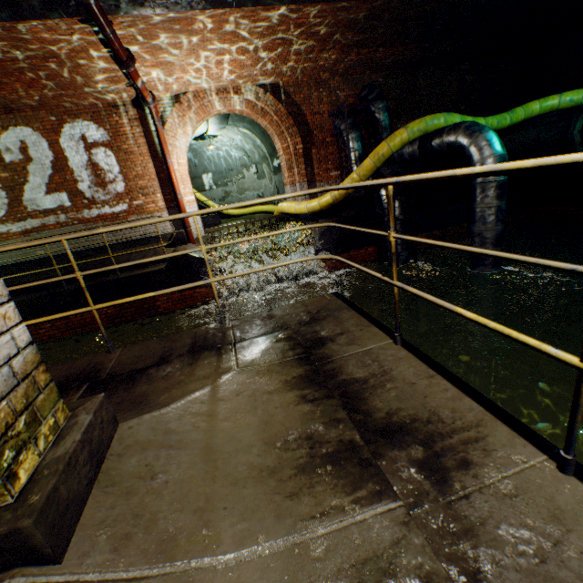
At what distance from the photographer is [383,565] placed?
1.00 metres

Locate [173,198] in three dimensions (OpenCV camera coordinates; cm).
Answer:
(-372, -294, 919)

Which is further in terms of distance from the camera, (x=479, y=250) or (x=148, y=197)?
(x=148, y=197)

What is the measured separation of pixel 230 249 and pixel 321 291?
3110 mm

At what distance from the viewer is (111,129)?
8375mm

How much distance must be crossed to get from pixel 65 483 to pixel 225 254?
7.54 metres

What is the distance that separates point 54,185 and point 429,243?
10512mm

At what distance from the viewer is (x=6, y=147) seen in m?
7.90

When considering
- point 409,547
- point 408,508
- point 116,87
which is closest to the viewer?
point 409,547

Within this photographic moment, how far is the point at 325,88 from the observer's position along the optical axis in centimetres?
951

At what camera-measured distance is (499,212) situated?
621 cm

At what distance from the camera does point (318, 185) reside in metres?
10.3

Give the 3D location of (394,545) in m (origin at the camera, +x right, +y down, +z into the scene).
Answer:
(0.37, 0.92, 1.06)

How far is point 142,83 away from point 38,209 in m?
4.91

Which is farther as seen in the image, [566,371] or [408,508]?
[566,371]

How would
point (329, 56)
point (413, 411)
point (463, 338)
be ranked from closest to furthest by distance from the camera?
point (413, 411)
point (329, 56)
point (463, 338)

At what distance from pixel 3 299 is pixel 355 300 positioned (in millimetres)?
8941

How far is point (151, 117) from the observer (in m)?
8.54

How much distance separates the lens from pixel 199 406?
1782 mm

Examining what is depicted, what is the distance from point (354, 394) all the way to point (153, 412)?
4.12ft

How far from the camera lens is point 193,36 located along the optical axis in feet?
20.7

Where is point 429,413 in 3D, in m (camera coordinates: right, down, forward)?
(0.82, 0.72, 1.73)

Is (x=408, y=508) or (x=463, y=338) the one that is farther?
(x=463, y=338)
